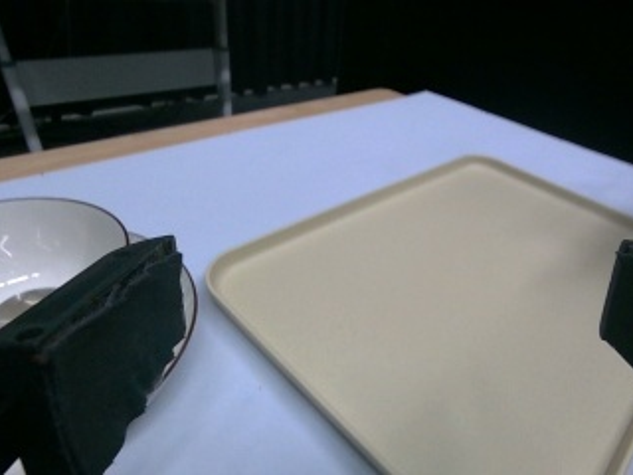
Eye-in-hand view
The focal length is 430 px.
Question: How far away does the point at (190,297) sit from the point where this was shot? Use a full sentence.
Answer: From the lens, the point at (190,297) is about 10.3 in away.

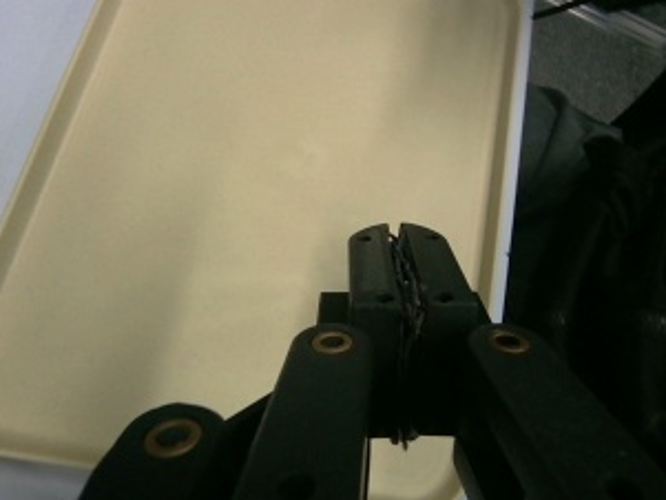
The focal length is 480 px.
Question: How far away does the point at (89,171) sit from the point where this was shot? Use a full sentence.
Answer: From the lens, the point at (89,171) is about 10.3 in away.

